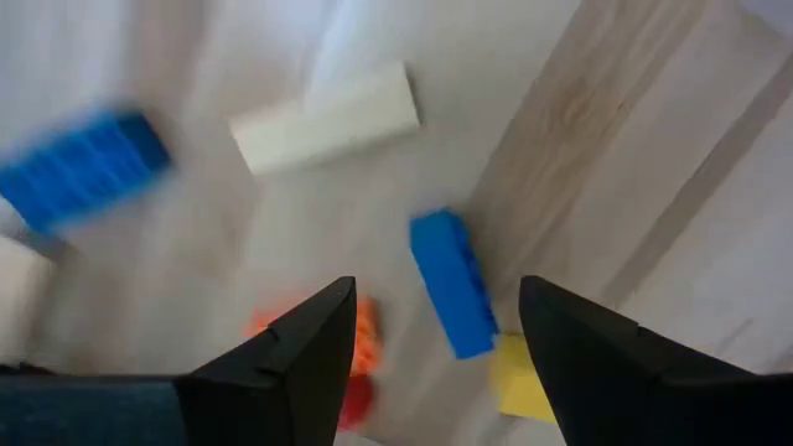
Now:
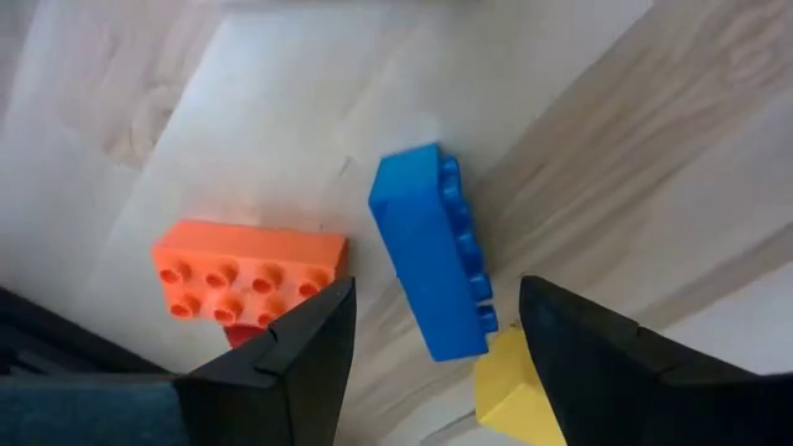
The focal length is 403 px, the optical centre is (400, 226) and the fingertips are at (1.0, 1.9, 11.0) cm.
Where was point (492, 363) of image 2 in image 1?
[499, 358]
